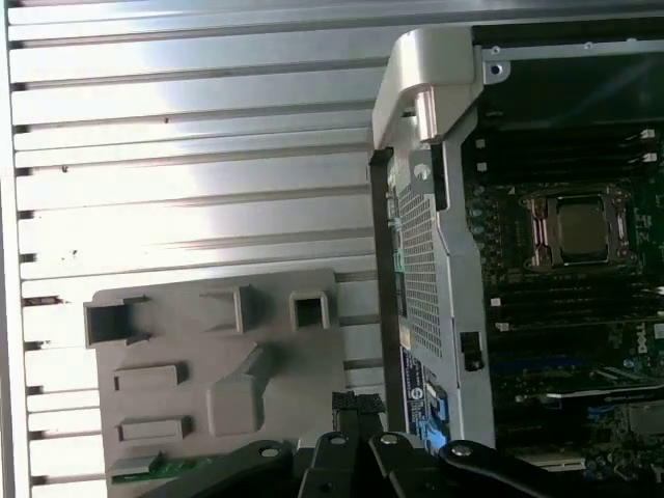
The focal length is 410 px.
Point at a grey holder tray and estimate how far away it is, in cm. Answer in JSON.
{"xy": [209, 343], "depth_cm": 36.2}
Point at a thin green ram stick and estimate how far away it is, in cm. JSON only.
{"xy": [157, 470], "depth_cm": 34.3}
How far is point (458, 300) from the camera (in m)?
0.207
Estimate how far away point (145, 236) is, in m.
0.372
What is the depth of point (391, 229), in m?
0.357
